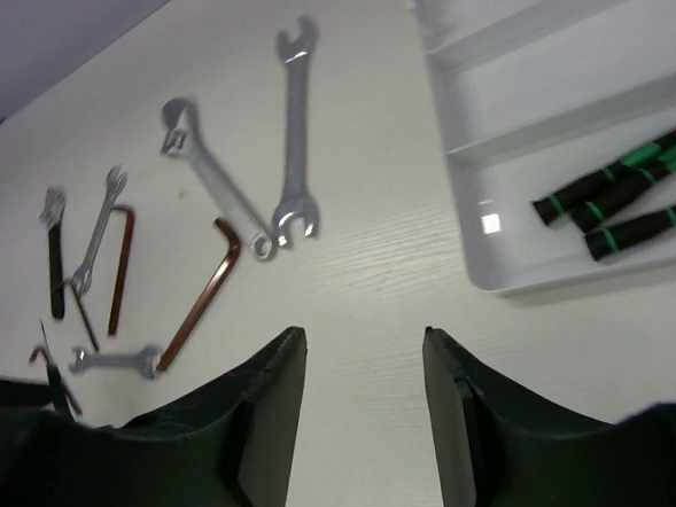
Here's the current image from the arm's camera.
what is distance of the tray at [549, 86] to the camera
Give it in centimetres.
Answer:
31.2 cm
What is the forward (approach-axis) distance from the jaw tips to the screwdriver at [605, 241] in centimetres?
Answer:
11.2 cm
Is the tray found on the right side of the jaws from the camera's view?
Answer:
yes
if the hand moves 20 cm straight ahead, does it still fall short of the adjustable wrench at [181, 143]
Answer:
yes
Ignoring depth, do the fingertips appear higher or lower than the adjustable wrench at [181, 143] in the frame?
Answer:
lower
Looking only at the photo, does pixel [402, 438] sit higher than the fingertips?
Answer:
no
